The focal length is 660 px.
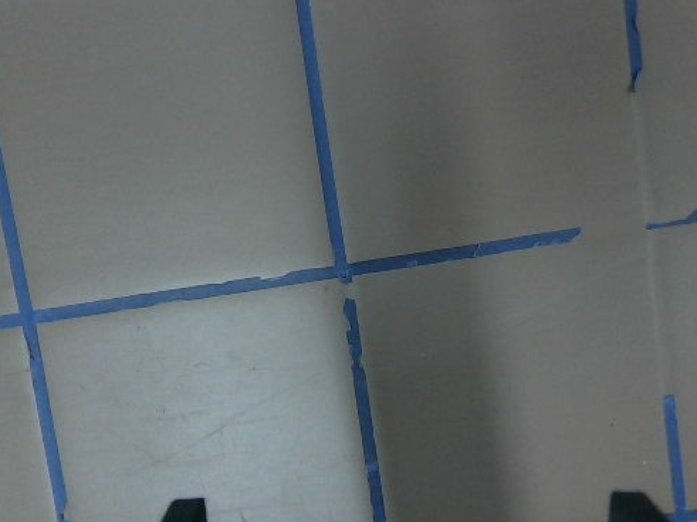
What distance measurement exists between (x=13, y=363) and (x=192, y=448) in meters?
0.15

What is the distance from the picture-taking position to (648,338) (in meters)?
0.52

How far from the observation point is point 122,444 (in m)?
0.52

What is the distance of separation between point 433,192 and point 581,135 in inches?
4.70

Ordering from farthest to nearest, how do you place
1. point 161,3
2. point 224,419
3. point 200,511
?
1. point 224,419
2. point 161,3
3. point 200,511

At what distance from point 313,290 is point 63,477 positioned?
24.3 centimetres

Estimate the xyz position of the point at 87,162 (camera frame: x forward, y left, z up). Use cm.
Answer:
(49.1, 19.2, 7.2)

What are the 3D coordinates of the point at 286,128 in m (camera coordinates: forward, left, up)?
(0.493, 0.046, 0.098)

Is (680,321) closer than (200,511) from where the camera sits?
No

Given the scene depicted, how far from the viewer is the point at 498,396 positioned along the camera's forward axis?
0.52m

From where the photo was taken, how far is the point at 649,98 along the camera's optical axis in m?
0.50

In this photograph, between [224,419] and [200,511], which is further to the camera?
[224,419]

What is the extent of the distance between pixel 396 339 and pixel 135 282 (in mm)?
203

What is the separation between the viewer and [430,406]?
20.44 inches

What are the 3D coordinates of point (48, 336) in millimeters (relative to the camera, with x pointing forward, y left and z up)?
(505, 226, -57)

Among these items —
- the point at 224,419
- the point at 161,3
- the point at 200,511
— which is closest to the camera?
the point at 200,511

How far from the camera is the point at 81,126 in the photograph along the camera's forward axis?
48.8 cm

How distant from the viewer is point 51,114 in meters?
0.49

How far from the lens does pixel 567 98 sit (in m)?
0.50

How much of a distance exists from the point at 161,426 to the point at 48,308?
0.12 m

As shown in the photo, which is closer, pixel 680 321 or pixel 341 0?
pixel 341 0

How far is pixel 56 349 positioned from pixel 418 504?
30.5 cm

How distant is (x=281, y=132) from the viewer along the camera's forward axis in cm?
49.3
